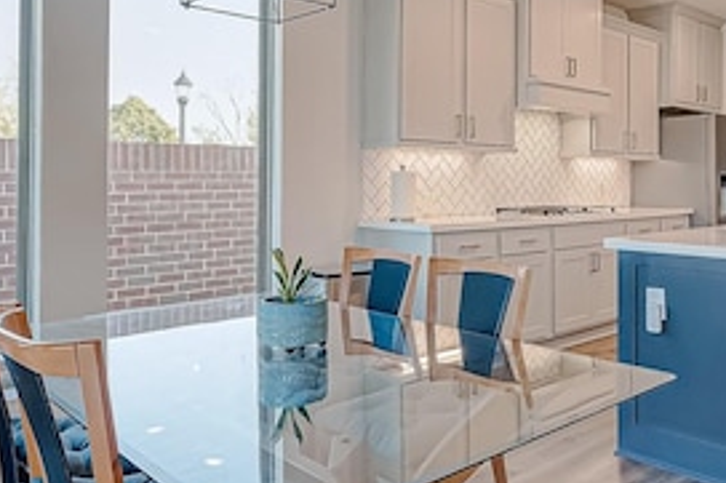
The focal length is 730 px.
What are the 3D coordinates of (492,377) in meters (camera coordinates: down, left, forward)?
(0.35, -0.36, 1.97)

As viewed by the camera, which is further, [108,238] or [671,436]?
[108,238]

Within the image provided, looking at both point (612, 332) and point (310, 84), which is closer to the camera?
point (310, 84)

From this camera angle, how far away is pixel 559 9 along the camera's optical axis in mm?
4903

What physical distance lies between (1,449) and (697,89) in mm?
6007

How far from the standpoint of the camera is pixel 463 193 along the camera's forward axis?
508 centimetres

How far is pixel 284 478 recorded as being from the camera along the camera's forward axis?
141cm

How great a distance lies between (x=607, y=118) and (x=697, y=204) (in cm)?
122

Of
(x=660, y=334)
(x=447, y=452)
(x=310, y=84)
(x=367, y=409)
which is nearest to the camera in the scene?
(x=447, y=452)

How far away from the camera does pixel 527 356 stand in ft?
7.07

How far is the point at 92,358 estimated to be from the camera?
1.30 meters

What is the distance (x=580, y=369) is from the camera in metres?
1.98

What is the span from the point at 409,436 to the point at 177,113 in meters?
2.70

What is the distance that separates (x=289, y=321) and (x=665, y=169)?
16.6 feet

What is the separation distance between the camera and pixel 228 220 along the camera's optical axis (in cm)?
410

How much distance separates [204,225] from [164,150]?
443mm

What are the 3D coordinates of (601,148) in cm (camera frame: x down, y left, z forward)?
(-75, -194, 562)

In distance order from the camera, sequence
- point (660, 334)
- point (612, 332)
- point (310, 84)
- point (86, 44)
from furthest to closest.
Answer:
point (612, 332) > point (310, 84) > point (86, 44) > point (660, 334)

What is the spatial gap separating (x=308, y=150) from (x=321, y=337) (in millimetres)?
2241

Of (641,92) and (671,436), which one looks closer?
(671,436)

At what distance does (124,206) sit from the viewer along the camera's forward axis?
373 centimetres

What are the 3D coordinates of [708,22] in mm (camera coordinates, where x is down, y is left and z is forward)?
(-2030, -3219, 6209)

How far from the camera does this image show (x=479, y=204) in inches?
205
